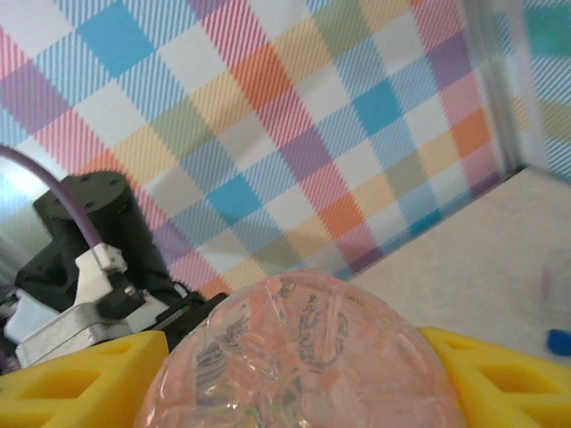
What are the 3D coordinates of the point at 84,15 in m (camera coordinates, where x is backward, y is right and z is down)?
(-0.545, -0.309, -0.314)

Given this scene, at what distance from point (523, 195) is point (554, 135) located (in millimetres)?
130

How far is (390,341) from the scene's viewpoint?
0.073m

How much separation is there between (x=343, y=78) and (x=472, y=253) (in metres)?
0.424

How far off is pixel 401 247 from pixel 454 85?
0.365 m

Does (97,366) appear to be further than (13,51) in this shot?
No

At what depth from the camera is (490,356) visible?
0.237ft

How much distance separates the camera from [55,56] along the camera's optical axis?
0.559 metres

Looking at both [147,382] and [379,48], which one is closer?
[147,382]

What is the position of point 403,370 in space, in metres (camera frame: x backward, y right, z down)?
(-0.068, 0.024, 0.030)

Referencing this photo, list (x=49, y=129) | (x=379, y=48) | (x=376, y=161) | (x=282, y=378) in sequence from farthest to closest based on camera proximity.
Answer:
(x=376, y=161), (x=379, y=48), (x=49, y=129), (x=282, y=378)

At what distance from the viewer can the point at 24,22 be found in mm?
533

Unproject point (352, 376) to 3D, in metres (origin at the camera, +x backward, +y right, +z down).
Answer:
(-0.067, 0.014, 0.031)

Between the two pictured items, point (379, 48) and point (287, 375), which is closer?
point (287, 375)

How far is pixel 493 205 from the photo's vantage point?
2.468 feet

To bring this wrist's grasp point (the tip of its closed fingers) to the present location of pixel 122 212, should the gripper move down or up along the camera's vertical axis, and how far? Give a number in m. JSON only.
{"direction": "up", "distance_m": 0.037}

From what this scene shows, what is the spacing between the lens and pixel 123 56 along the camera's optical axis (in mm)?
578

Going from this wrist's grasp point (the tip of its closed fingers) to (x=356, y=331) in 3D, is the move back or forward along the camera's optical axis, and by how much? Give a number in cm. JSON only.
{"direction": "back", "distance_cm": 1.8}

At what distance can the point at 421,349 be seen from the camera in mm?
74

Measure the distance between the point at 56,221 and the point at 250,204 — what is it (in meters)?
0.505

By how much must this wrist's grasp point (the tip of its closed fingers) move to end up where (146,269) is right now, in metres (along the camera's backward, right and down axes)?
(-0.187, -0.109, 0.008)

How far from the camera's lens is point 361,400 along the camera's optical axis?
63 mm

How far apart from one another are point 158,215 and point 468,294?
1.987 ft

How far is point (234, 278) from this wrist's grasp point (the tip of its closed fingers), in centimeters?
73.0

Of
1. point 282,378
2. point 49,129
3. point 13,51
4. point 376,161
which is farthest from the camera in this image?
point 376,161

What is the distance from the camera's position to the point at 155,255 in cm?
29.2

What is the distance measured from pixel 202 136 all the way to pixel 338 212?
341 mm
